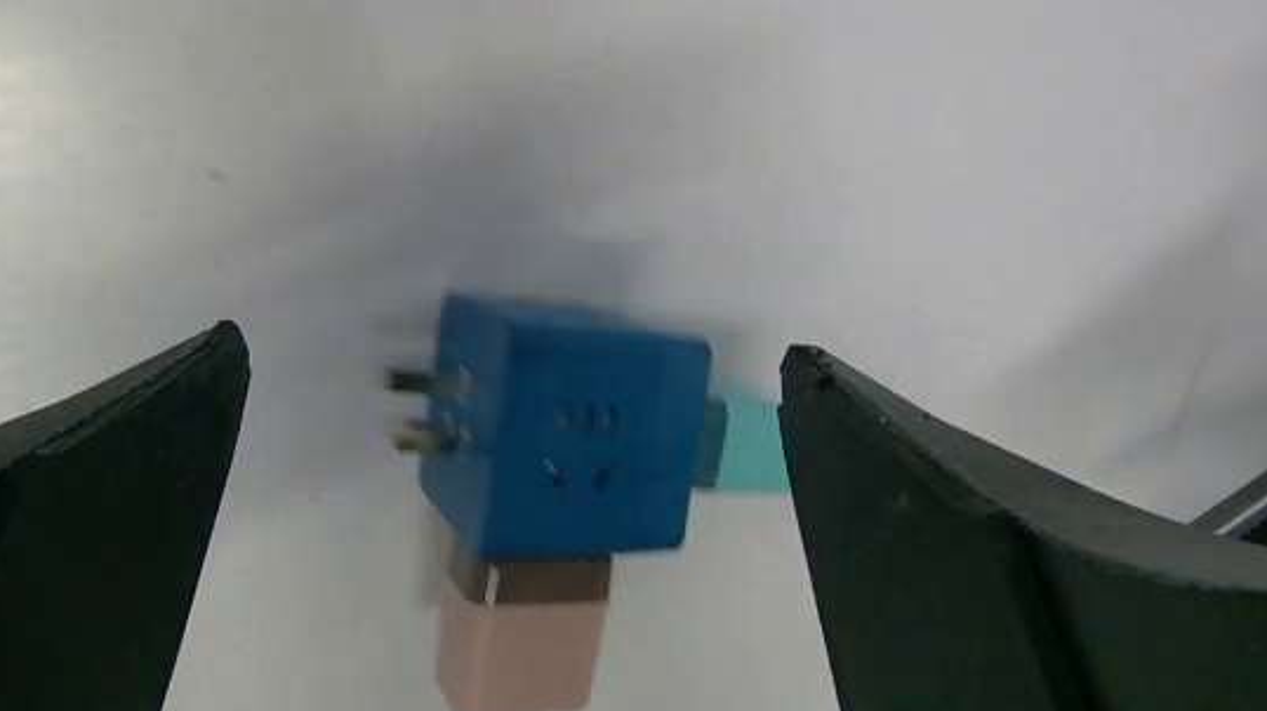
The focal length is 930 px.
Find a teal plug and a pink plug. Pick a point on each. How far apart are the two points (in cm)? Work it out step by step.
Teal plug: at (747, 443), depth ≈ 26.1 cm
Pink plug: at (521, 643), depth ≈ 23.9 cm
Difference in the image plane ≈ 7.9 cm
Depth difference = 26.1 − 23.9 = 2.2 cm
Total distance = √(difference in the image plane² + depth difference²) = √(7.9² + 2.2²) = 8.2 cm
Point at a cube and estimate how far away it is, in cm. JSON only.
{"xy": [571, 424], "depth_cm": 22.9}
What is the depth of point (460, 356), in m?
0.25
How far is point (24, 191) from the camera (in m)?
0.23
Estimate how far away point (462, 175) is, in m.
0.27
